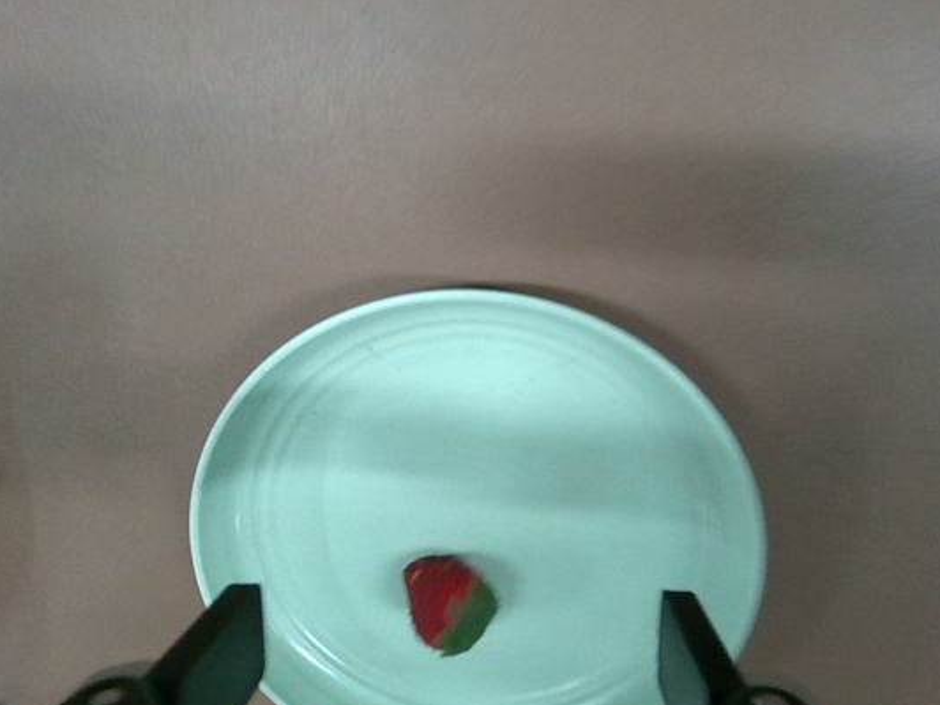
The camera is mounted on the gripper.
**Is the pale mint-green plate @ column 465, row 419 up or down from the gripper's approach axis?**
up

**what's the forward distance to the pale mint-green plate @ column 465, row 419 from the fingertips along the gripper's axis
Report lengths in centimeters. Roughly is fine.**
8 cm

